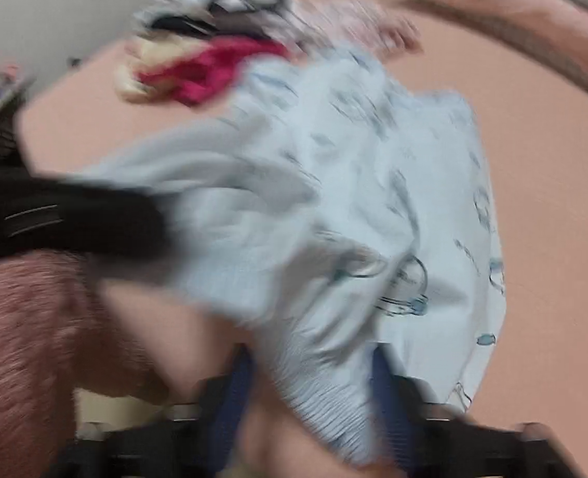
nearest to cam (the surface at (519,412)|the surface at (535,119)) = The surface at (519,412)
closer: the surface at (531,161) or the surface at (546,411) = The surface at (546,411)
point-to-point distance the surface at (587,330)–the surface at (535,119) = 31.3 centimeters
closest between the surface at (587,330) and the surface at (200,415) = The surface at (200,415)
the surface at (561,169) camera depth = 28.3 centimeters
